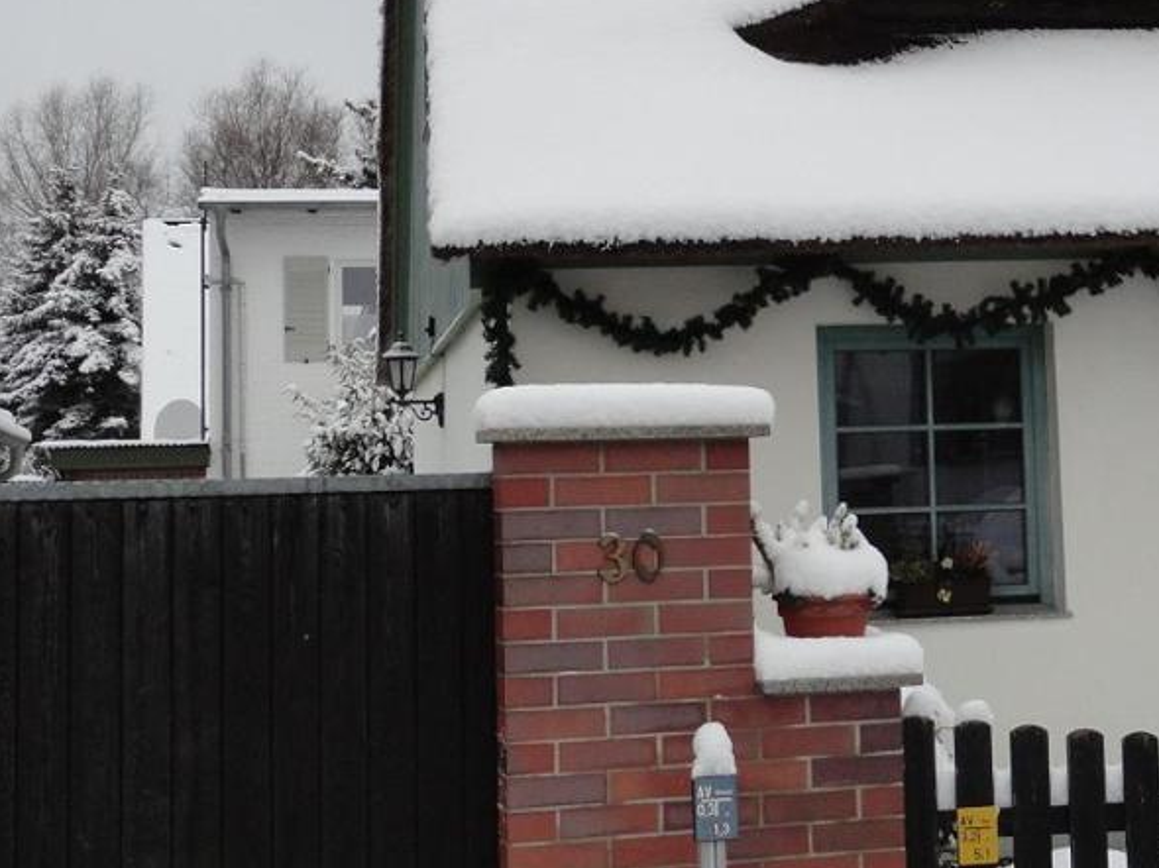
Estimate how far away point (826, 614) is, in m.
5.762
